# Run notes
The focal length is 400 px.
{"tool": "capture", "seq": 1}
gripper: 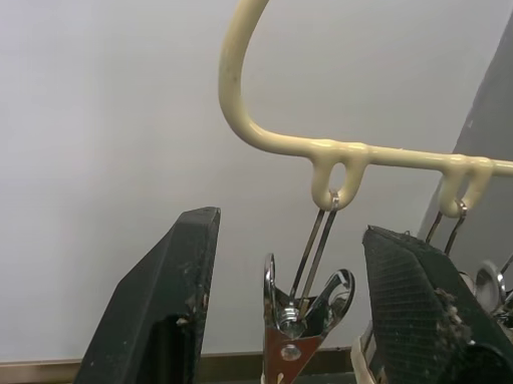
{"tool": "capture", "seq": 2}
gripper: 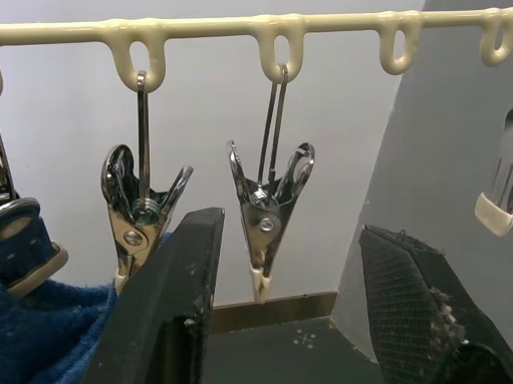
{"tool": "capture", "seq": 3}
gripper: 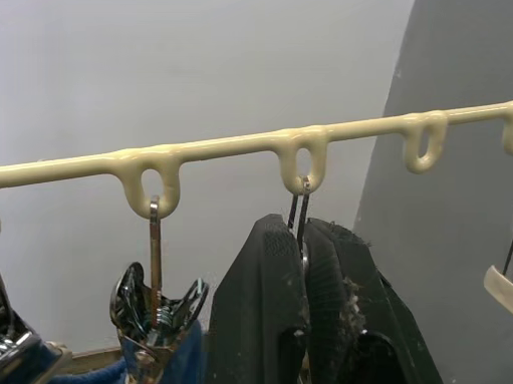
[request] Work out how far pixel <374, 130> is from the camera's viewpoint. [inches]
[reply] 4.6 in.
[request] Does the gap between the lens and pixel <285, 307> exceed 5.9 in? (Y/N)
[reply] N.
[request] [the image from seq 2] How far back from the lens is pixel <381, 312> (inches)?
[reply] 3.4 in.
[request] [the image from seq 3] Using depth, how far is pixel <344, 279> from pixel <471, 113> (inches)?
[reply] 3.6 in.
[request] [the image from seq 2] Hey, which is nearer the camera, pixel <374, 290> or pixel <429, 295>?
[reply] Pixel <429, 295>.
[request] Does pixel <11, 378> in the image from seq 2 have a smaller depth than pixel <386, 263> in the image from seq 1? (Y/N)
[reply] N.
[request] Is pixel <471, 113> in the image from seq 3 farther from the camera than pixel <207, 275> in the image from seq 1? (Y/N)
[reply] Y.
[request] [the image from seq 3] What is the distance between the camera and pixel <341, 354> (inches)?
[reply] 2.5 in.
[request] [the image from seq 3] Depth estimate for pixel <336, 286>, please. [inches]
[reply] 2.8 in.
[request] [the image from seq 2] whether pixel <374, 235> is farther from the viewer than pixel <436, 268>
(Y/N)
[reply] Y.
